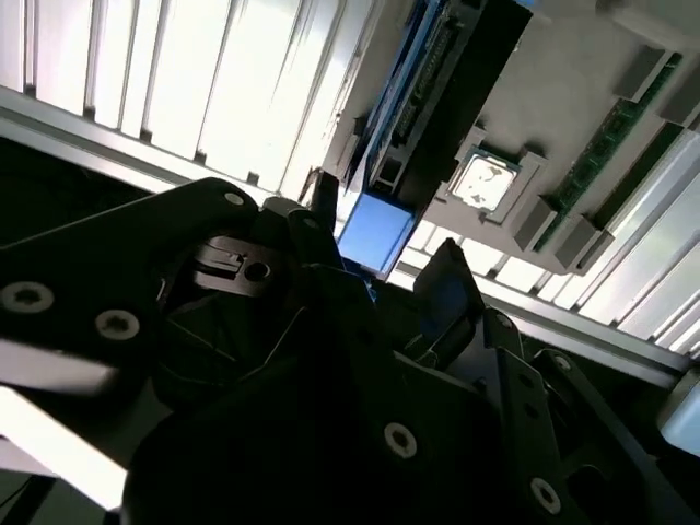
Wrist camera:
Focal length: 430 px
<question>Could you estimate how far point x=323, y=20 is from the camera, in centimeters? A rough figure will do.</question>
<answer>About 26 cm.</answer>
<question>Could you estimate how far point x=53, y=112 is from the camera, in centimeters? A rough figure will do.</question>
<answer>About 29 cm.</answer>
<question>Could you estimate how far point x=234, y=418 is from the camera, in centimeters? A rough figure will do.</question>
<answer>About 7 cm.</answer>
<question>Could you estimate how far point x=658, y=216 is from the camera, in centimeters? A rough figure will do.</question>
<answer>About 31 cm.</answer>
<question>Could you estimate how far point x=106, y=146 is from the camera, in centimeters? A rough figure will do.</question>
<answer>About 31 cm.</answer>
